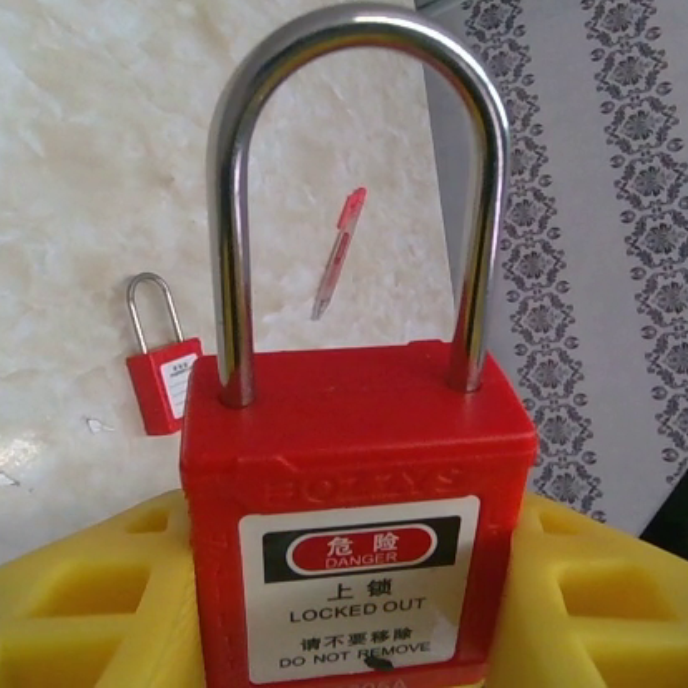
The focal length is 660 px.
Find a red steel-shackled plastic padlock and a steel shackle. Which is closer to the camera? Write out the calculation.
Red steel-shackled plastic padlock: at (160, 371), depth ≈ 34.7 cm
Steel shackle: at (341, 27), depth ≈ 5.7 cm
Compare the depths: 5.7 < 34.7
Answer: steel shackle
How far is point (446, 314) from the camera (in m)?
0.680
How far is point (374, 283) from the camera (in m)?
0.578
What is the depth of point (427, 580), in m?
0.078
